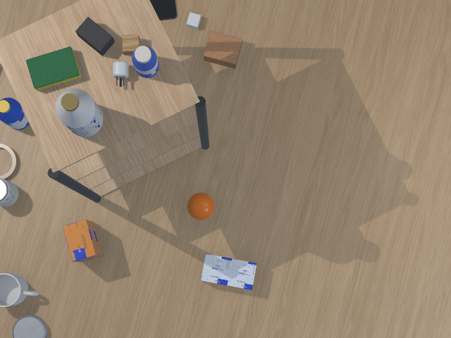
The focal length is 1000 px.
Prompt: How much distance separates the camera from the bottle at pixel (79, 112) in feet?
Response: 5.8 feet

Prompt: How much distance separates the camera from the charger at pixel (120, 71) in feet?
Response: 6.2 feet

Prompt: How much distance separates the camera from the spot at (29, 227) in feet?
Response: 8.5 feet

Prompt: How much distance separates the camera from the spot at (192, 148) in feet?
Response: 8.5 feet

